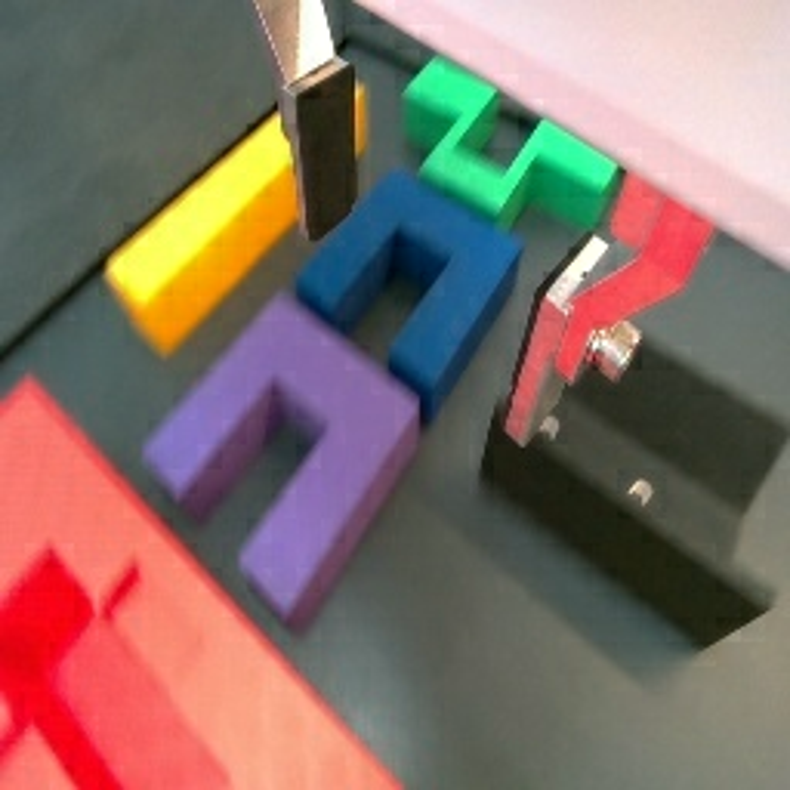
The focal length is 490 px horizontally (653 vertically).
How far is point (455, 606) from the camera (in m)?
0.231
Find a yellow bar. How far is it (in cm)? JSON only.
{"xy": [168, 279], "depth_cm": 27.9}
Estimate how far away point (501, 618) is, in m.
0.228
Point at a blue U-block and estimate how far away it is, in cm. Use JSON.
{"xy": [464, 266], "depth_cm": 28.6}
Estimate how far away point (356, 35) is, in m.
0.453
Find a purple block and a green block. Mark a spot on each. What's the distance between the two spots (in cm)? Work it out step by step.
Purple block: at (362, 427), depth ≈ 24.0 cm
Green block: at (449, 112), depth ≈ 35.9 cm
Gap in the image plane ≈ 18.1 cm
Depth gap = 35.9 - 24.0 = 11.9 cm
Distance = √(gap in the image plane² + depth gap²) = √(18.1² + 11.9²) = 21.7 cm
